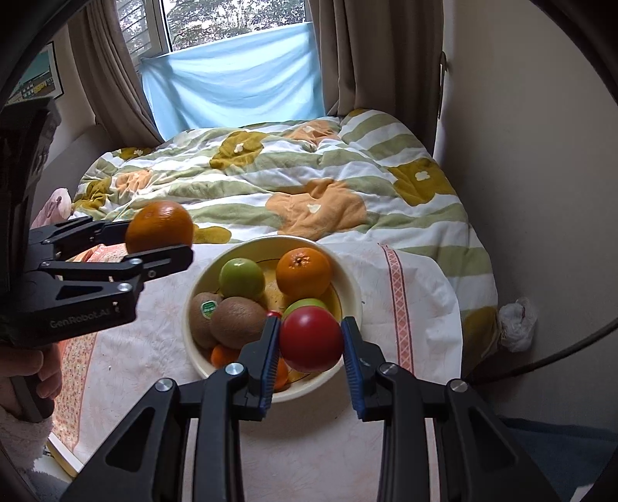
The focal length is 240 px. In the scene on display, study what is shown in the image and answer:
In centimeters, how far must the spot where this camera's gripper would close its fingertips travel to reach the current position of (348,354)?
3.9

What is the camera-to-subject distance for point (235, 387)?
71mm

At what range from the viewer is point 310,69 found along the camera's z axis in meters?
0.971

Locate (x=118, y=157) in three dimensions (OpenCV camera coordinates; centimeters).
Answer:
(-113.2, -63.5, 95.6)

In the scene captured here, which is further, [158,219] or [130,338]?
[130,338]

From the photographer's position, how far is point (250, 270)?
0.247 m

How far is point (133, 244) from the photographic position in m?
0.129

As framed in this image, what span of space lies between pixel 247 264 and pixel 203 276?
0.068 m

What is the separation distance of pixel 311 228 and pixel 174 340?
1.379 ft

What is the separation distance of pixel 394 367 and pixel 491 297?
0.491 metres

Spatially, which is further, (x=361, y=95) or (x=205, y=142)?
(x=205, y=142)

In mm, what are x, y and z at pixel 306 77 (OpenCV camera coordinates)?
(-14, -1033, 1013)

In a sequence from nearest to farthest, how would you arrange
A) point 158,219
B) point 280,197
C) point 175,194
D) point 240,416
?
1. point 240,416
2. point 158,219
3. point 280,197
4. point 175,194

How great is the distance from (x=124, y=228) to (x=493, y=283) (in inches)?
24.76

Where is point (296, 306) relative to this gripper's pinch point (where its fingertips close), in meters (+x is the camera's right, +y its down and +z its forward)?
(-0.013, 0.002, 0.088)

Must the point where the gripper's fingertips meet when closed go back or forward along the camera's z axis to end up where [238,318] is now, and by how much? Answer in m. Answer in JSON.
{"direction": "forward", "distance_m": 0.068}

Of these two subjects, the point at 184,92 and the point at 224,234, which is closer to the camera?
the point at 224,234

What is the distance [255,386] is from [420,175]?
764mm

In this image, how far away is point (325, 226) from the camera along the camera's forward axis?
59.1 centimetres

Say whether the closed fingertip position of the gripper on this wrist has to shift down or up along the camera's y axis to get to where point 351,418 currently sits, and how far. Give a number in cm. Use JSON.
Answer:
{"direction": "down", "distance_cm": 11.3}

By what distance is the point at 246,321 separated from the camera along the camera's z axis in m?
0.196

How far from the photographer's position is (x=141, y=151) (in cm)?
111.4

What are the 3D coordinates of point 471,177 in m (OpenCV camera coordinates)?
(0.669, -0.359, 0.767)

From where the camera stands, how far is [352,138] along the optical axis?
2.873 feet

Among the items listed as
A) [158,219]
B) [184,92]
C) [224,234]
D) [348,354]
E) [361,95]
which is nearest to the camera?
[348,354]

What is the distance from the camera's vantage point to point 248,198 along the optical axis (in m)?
0.670

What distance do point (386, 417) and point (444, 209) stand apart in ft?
1.986
